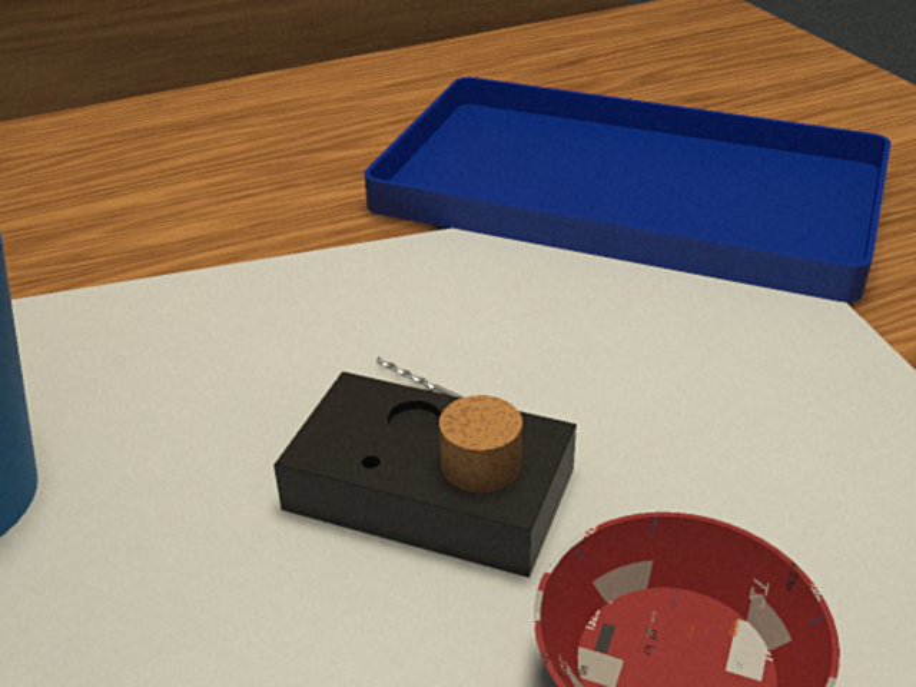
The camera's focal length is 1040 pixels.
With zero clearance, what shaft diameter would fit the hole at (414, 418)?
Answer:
2 cm
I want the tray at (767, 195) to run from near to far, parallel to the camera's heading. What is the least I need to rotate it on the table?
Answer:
67°
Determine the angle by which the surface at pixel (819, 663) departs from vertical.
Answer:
29°
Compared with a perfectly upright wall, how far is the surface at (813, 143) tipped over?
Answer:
0°
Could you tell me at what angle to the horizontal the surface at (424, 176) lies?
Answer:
0°
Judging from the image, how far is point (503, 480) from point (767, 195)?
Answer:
25 cm
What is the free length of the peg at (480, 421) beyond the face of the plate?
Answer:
2 cm
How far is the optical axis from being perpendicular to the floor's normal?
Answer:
37°
